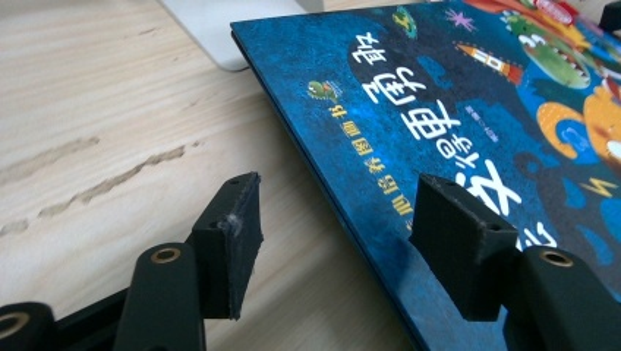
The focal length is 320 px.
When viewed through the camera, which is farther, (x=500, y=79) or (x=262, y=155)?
(x=500, y=79)

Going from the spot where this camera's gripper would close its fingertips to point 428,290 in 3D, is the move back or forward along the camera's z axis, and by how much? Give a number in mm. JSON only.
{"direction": "back", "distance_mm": 18}

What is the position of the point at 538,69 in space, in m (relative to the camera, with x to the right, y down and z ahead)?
(0.156, -0.072, 0.214)

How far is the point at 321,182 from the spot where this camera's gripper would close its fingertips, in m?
0.009

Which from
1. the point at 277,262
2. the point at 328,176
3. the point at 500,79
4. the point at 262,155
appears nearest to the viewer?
the point at 328,176

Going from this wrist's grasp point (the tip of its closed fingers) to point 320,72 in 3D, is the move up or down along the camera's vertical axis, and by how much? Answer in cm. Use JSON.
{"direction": "up", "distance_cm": 6.0}

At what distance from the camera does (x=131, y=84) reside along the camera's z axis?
16.2 centimetres

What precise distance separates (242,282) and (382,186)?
2.60 inches

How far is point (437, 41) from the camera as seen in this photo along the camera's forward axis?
0.674 feet

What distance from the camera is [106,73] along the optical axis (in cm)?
16.2

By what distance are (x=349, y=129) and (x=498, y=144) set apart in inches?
3.41

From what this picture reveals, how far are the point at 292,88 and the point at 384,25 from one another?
0.307 feet

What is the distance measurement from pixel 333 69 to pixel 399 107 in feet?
0.132

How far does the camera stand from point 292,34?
178 millimetres

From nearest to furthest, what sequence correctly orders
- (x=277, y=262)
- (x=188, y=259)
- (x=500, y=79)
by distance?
(x=188, y=259)
(x=277, y=262)
(x=500, y=79)

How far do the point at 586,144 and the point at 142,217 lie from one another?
240mm

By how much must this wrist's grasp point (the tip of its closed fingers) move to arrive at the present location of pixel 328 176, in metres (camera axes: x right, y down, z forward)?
(-0.004, -0.006, 0.004)

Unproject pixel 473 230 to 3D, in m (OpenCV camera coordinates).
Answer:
(0.037, 0.013, 0.072)

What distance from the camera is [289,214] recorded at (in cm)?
15.0

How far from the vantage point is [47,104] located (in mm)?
146

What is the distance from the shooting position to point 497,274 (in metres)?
0.071

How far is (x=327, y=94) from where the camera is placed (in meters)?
0.157

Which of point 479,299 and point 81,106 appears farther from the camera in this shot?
point 81,106

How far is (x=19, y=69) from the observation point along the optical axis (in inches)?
5.93

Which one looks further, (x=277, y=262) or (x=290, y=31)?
(x=290, y=31)

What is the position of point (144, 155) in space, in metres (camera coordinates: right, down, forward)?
(-0.076, -0.009, 0.146)

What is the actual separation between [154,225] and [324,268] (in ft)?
0.245
